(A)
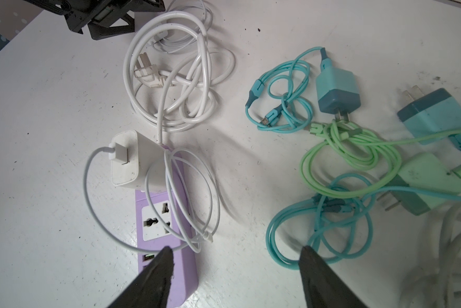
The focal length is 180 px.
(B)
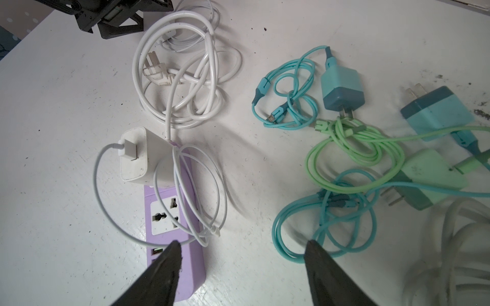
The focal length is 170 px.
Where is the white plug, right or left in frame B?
left
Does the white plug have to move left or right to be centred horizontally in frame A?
right
